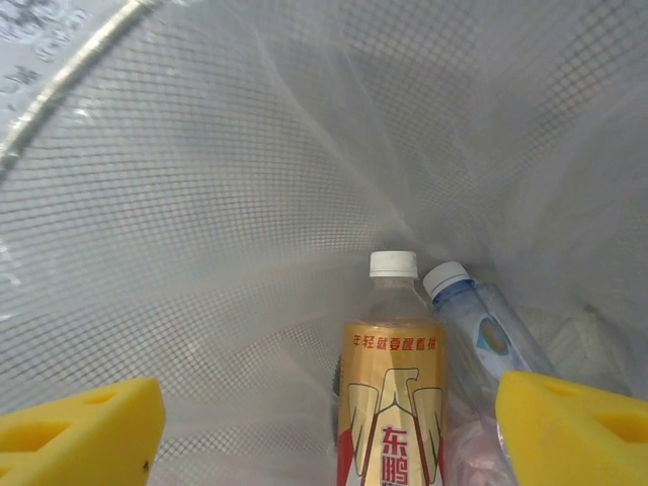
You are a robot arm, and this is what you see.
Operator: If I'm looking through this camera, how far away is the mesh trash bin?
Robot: ~6 inches
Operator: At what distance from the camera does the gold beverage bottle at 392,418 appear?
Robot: ~9 inches
